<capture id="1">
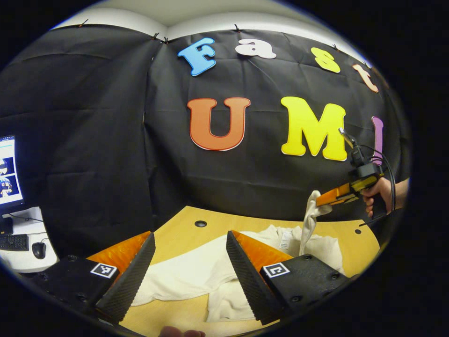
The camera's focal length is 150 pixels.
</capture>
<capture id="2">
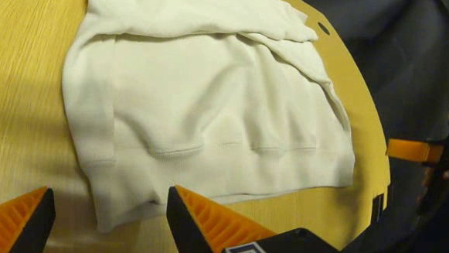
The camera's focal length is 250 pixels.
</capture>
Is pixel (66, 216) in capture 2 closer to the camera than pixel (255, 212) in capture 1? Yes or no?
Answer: yes
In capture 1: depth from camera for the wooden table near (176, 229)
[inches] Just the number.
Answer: 19.5
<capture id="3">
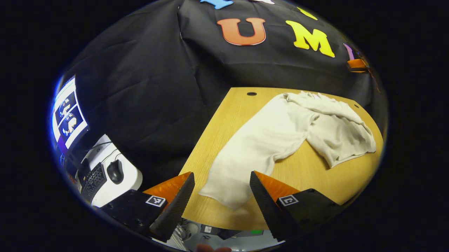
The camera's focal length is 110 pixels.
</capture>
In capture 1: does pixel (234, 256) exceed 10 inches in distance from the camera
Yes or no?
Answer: no
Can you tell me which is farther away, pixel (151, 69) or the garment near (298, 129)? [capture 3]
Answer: pixel (151, 69)
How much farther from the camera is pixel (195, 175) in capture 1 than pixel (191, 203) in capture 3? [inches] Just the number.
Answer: 22.8
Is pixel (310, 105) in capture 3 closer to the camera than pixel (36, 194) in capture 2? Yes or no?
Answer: no
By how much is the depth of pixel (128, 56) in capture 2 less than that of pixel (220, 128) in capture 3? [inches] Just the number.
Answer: 4.9
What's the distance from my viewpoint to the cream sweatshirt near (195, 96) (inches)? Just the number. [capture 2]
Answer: 8.5
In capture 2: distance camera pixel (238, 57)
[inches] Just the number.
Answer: 10.8
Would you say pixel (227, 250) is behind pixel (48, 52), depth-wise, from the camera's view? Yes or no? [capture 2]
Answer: no
